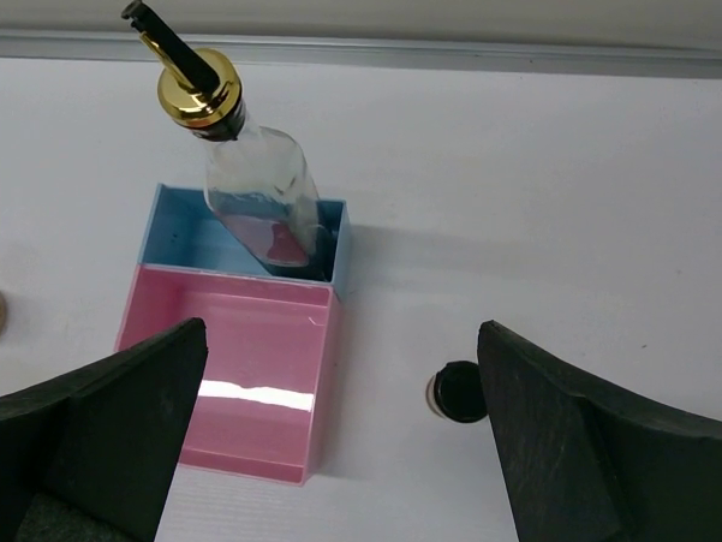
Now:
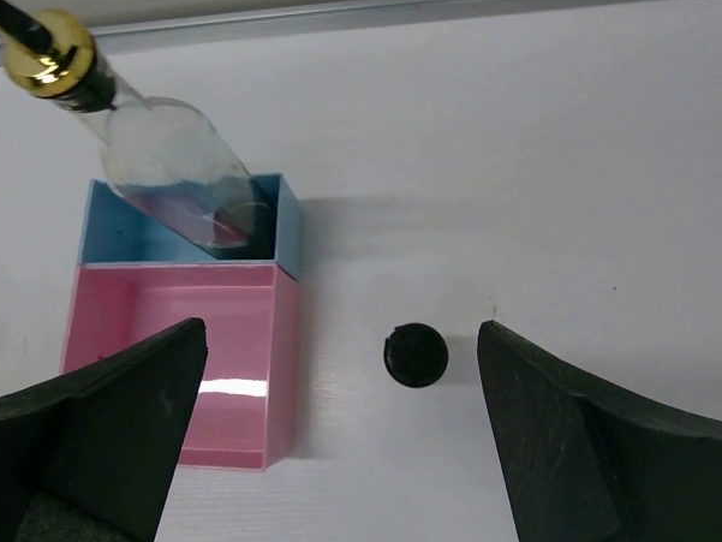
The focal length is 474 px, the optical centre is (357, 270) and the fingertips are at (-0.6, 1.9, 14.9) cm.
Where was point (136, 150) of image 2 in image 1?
[237, 173]
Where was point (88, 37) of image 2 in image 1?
[236, 78]
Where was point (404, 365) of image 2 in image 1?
[452, 400]
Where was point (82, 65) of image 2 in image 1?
[229, 103]
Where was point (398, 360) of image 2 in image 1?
[448, 395]
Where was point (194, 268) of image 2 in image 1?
[250, 281]
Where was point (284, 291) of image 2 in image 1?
[333, 313]
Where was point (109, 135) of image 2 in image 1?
[219, 158]
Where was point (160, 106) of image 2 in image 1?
[268, 136]
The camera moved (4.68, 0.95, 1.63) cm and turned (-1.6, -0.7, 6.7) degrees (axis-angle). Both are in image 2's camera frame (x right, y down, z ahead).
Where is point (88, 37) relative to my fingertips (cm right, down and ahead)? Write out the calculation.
In image 1: (236, 78)
Lens distortion: small
With the camera's turn undone = (236, 78) rotated by (1.6, 0.7, -6.7) degrees = (218, 78)
Parallax in x = 218 - 88 = 130 px
Pixels from centre = 218 - 357 = -139 px
Depth = (focal length × move right - pixels from centre × move ahead) / parallax = (474 × 4.68 - (-139) × 1.63) / 130 = (2218.32 - (-226.57)) / 130 = 2444.89 / 130 = 18.8 cm
Right of the camera ≈ -10.9 cm
Down from the camera ≈ -9.4 cm
From the fingertips = (right, down, depth) - fingertips = (-10.9, -9.4, 18.8) - (-0.6, 1.9, 14.9) = (-10.3, -11.3, 3.9) cm
Between the fingers? no
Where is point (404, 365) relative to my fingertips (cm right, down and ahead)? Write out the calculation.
In image 1: (452, 400)
Lens distortion: small
With the camera's turn undone = (452, 400) rotated by (1.6, 0.7, -6.7) degrees = (471, 374)
Parallax in x = 471 - 404 = 67 px
Pixels from centre = 471 - 357 = 114 px
Depth = (focal length × move right - pixels from centre × move ahead) / parallax = (474 × 4.68 - 114 × 1.63) / 67 = (2218.32 - 185.82) / 67 = 2032.5 / 67 = 30.3 cm
Right of the camera = (x - centre x) × depth / focal length = (404 - 357) × 30.3 / 474 = 3.0 cm
Down from the camera = (y - centre y) × depth / focal length = (365 - 270) × 30.3 / 474 = 6.1 cm
From the fingertips = (right, down, depth) - fingertips = (3.0, 6.1, 30.3) - (-0.6, 1.9, 14.9) = (3.6, 4.2, 15.4) cm
Between the fingers? no
